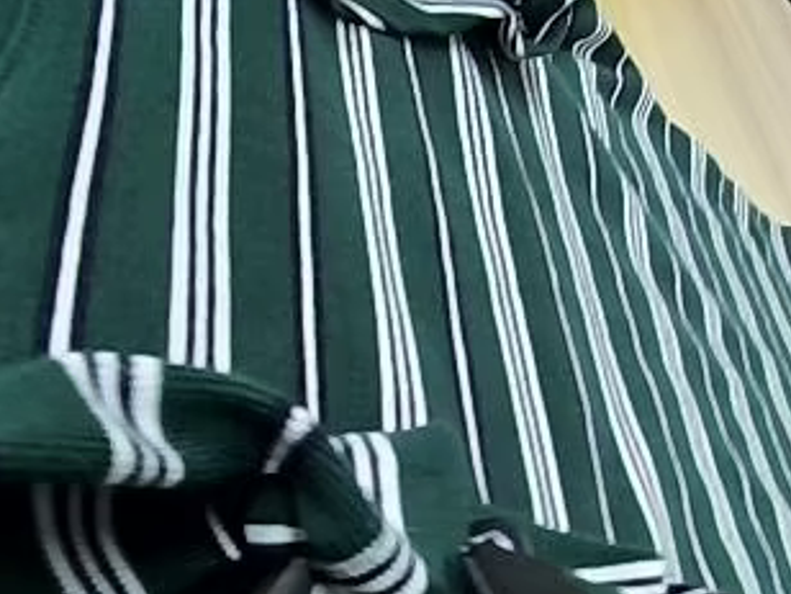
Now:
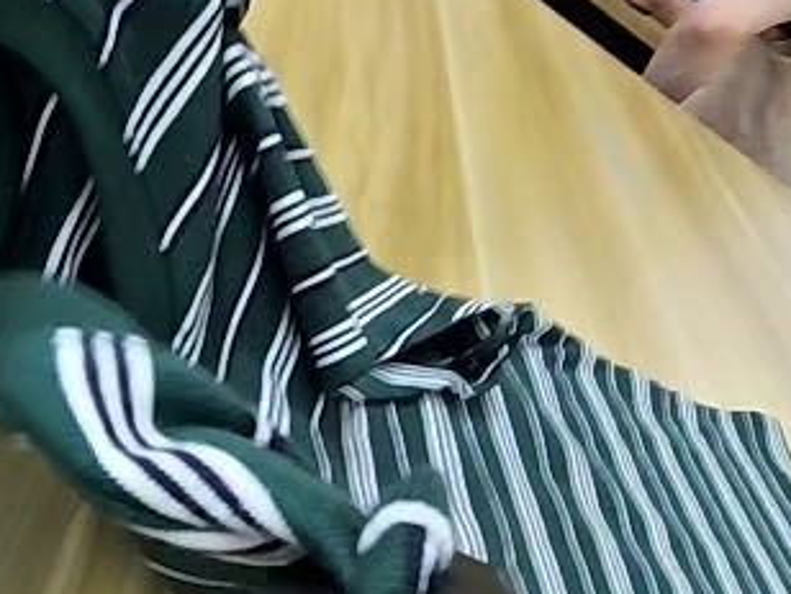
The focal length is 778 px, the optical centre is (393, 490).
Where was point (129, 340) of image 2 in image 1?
moved
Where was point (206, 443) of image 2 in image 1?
moved
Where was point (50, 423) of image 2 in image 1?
moved
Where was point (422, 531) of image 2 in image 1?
moved
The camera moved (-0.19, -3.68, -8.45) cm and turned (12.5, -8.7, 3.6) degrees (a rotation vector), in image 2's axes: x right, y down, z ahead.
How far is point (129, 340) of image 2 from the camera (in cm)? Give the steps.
Same point in image 1: it moved, so can't triangulate
Estimated depth ≈ 9.6 cm
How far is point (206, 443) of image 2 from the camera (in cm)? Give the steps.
Same point in image 1: it moved, so can't triangulate
Estimated depth ≈ 8.9 cm
